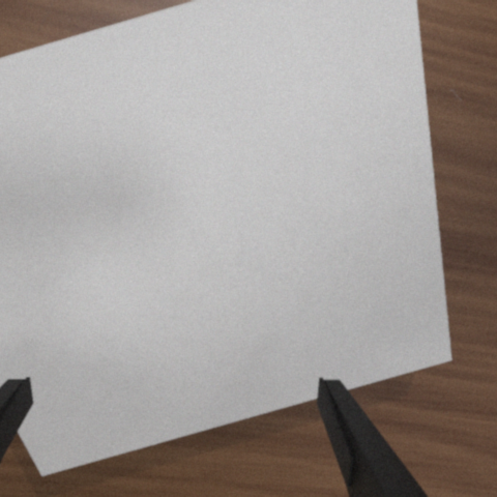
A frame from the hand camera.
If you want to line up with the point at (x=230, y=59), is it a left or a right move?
Right
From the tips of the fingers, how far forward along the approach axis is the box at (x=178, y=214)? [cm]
Approx. 6.2 centimeters
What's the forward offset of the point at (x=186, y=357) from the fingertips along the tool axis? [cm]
Approx. 6.5 centimeters
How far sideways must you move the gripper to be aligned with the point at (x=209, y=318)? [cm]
1.2 centimeters to the right
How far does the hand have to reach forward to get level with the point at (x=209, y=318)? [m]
Approx. 0.065 meters
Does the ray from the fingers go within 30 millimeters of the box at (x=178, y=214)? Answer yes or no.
No
